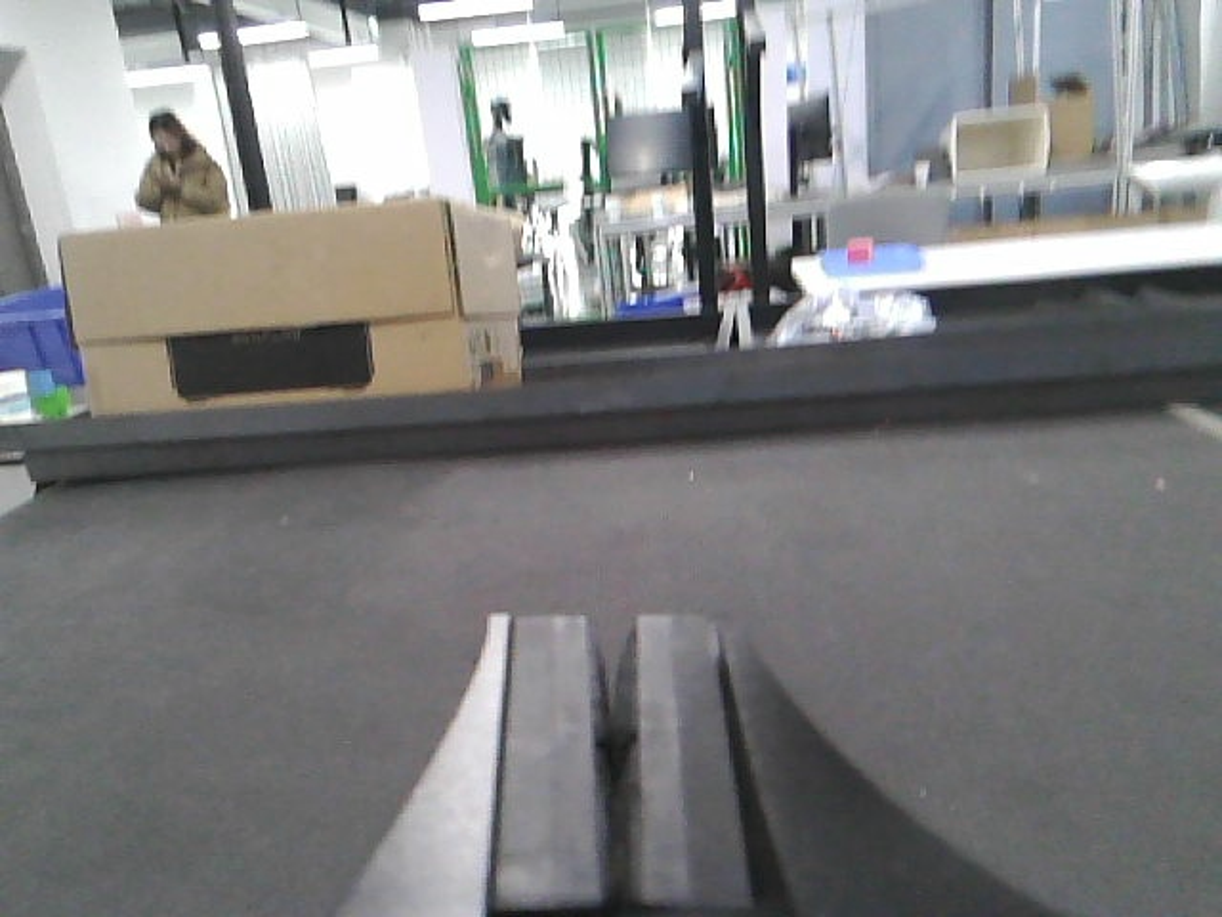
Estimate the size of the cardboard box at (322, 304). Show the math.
Real size ≈ 51.5 cm
Endpoints: (72, 324), (516, 289)
Size in the image = √((516 - 72)² + (324 - 289)²) = 445 px
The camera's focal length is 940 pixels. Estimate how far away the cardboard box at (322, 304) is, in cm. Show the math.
Distance = focal length · real size / size in the image = 940 · 51.5 / 445 = 108.8 cm
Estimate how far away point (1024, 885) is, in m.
0.395
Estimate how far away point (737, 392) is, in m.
1.001
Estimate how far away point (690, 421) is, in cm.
102.3
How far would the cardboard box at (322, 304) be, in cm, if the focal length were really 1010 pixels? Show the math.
Distance = focal length · real size / size in the image = 1010 · 51.5 / 445 = 116.9 cm
